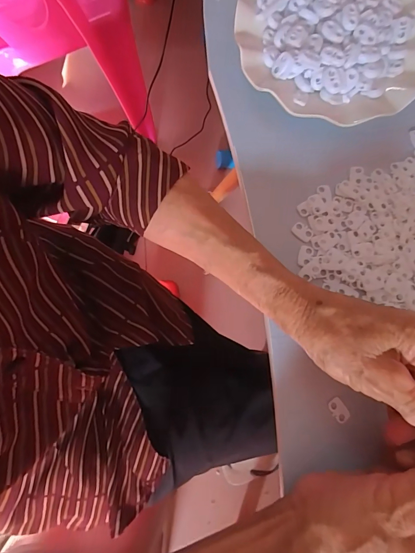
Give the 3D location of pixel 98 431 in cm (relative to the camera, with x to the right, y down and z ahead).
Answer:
(-11.6, 16.4, 37.6)

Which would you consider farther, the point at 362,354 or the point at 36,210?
the point at 36,210

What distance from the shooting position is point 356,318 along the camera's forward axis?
0.680ft

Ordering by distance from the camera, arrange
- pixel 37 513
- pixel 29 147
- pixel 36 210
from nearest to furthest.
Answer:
1. pixel 29 147
2. pixel 36 210
3. pixel 37 513

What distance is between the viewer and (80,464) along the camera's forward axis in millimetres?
359

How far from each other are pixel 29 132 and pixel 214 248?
5.93 inches

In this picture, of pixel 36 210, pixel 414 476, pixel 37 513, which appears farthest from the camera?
pixel 37 513

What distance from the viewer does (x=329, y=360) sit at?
210mm

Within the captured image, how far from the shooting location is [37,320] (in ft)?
0.963

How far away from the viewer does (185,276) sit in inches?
20.92

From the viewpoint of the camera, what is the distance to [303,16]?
0.938ft

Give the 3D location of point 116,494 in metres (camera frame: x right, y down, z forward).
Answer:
(-0.093, 0.224, 0.366)

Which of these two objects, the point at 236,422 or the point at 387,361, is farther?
the point at 236,422

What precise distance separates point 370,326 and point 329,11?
276mm

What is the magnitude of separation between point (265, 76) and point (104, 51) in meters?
0.578

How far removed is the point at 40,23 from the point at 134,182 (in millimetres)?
596

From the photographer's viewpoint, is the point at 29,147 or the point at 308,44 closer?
the point at 29,147

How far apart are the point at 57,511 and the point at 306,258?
1.193 feet

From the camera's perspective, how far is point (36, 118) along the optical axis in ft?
0.749

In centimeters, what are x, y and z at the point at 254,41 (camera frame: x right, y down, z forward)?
(4.3, -21.4, 28.9)

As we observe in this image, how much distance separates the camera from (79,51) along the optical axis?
0.671m

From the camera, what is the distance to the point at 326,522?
19.7 centimetres

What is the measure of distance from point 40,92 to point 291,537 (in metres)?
0.334
